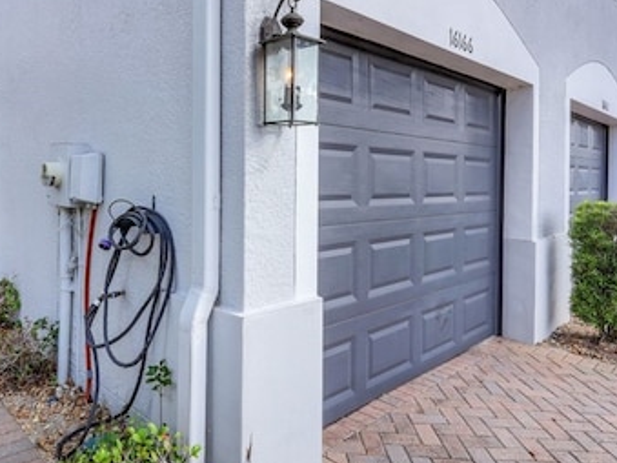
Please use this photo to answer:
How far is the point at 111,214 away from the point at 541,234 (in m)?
4.17

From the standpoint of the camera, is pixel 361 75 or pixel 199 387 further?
pixel 361 75

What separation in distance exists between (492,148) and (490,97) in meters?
0.47

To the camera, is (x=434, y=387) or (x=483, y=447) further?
(x=434, y=387)

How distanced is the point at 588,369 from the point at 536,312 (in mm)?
684

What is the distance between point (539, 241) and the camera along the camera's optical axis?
5345mm

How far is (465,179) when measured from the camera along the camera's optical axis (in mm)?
4766

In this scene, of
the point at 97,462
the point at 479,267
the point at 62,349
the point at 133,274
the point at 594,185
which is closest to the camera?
the point at 97,462

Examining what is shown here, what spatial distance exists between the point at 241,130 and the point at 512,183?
3675mm

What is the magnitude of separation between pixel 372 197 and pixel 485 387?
5.77ft

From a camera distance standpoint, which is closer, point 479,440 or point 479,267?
point 479,440

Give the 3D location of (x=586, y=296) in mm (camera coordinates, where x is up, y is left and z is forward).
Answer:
(-585, -2587, 5408)

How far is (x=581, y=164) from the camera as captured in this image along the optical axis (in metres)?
7.06

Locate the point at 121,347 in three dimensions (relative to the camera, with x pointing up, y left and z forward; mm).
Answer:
(-678, 1115, 3101)

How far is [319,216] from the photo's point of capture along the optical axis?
3166 mm

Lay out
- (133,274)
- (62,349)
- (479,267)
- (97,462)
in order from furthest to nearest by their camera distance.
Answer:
(479,267), (62,349), (133,274), (97,462)

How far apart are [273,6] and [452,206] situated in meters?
2.69

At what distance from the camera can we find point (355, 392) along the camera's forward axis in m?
3.66

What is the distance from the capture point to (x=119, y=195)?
10.0ft

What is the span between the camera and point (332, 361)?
343 cm

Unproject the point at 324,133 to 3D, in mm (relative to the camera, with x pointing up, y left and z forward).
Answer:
(586, -88, 3167)

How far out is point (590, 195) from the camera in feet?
24.5

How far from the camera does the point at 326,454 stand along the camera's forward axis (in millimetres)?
3144
